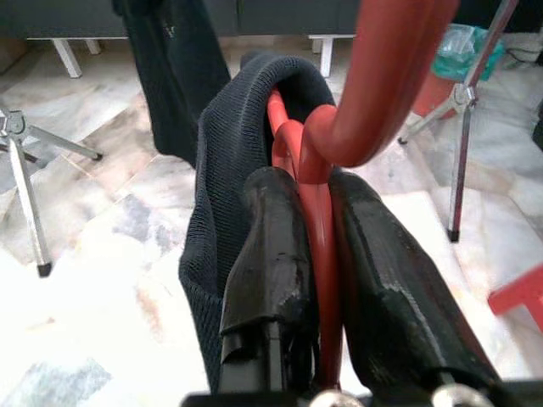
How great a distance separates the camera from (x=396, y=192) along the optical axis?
3.453ft

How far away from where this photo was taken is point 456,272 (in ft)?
2.85

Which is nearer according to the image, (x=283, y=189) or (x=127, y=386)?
(x=283, y=189)

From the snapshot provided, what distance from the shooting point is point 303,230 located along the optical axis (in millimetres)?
69

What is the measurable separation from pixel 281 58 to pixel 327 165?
0.217 ft

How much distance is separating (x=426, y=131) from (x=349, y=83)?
4.332 ft

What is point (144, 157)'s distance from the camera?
3.882 feet

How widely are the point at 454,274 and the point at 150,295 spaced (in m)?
0.76

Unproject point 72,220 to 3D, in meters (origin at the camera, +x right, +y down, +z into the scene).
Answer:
(-0.593, 0.059, 0.998)

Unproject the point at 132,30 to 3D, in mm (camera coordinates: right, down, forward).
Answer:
(-256, -306, 613)

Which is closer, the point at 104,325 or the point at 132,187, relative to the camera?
the point at 104,325

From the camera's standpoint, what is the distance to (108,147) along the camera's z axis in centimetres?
122.2

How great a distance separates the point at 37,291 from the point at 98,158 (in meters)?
0.50

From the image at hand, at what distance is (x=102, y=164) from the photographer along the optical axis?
3.813 ft

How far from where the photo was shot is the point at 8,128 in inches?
31.10

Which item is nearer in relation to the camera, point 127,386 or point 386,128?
point 386,128

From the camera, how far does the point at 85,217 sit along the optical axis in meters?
1.00
